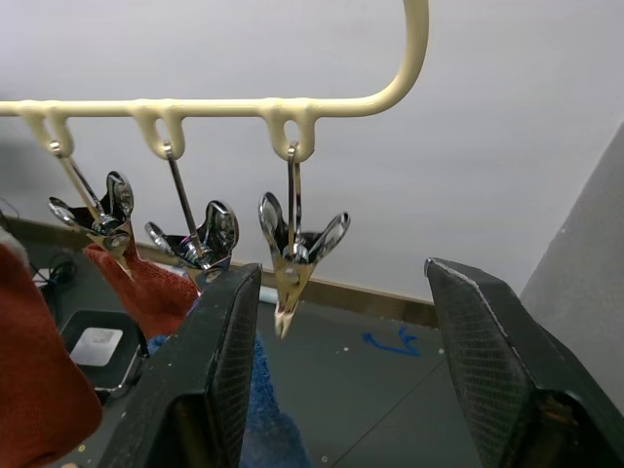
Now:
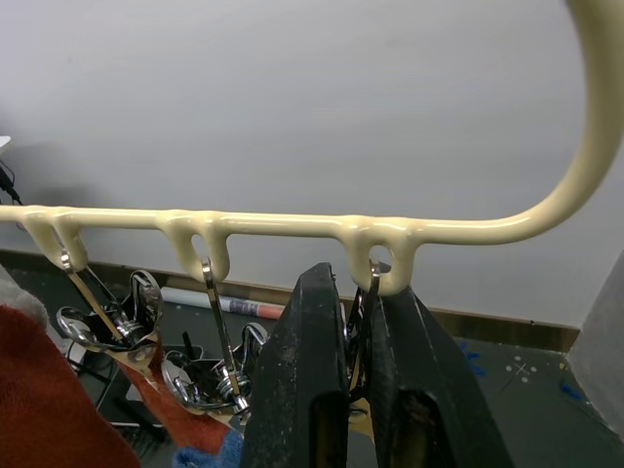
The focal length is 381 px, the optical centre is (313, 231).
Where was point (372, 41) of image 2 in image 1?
[340, 27]
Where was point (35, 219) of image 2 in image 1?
moved
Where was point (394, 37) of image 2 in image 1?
[360, 26]
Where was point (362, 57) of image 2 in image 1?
[328, 41]
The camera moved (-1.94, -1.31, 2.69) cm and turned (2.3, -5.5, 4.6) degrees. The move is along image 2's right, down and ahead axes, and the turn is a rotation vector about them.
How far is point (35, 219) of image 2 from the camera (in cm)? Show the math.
Same point in image 1: it moved, so can't triangulate
Depth ≈ 9.9 cm
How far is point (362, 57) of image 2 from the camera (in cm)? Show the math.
Same point in image 1: (328, 41)
Lens distortion: small
Corrected for the turn = (328, 41) rotated by (-2.3, 5.5, -4.6) degrees = (350, 57)
Disparity in x = 350 - 362 = -12 px
Pixels from centre = 350 - 313 = 37 px
Depth = (focal length × move right - pixels from centre × move ahead) / disparity = (381 × (-1.94) - 37 × 2.69) / (-12) = (-739.14 - 99.53) / (-12) = -838.67 / (-12) = 69.9 cm
